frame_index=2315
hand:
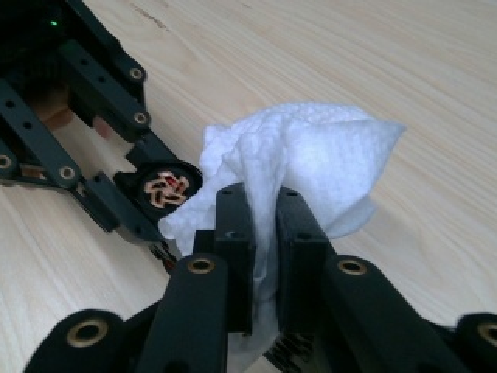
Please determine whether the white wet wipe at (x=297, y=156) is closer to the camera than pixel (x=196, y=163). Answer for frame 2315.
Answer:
Yep
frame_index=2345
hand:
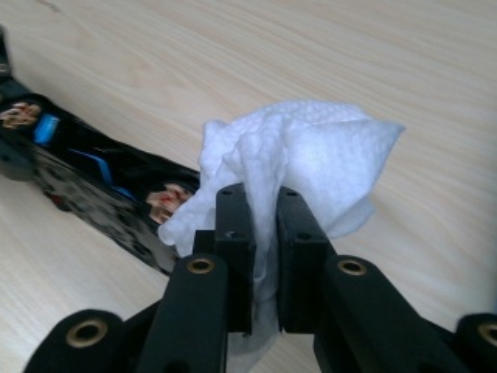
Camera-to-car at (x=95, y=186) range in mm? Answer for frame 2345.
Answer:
132mm
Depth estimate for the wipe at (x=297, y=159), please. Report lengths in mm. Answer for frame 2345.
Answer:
106mm
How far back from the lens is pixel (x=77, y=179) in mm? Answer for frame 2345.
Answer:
138mm
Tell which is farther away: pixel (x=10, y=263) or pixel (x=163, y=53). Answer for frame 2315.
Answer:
Pixel (x=163, y=53)
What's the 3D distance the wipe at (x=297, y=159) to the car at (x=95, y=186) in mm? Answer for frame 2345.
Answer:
82mm
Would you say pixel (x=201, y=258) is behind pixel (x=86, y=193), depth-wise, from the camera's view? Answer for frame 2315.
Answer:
Nope
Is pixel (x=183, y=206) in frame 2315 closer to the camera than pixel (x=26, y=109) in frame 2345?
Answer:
Yep
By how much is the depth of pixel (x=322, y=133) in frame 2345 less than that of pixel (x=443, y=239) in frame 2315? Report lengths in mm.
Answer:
82mm
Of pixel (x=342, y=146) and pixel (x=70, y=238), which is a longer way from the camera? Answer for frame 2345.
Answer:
Pixel (x=70, y=238)
